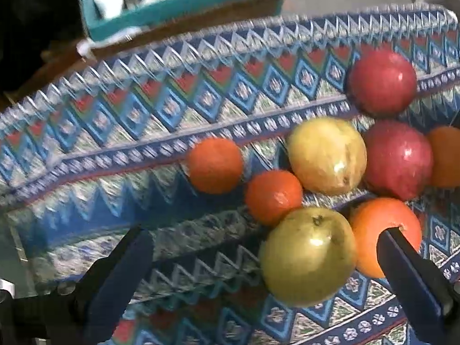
Is a patterned cloth in the frame?
Yep.
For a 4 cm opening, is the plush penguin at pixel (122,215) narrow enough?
No plush penguin visible.
How much jaw opening does the fruit at pixel (328,156) require (cm)?
6.0
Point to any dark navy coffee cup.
Not visible.
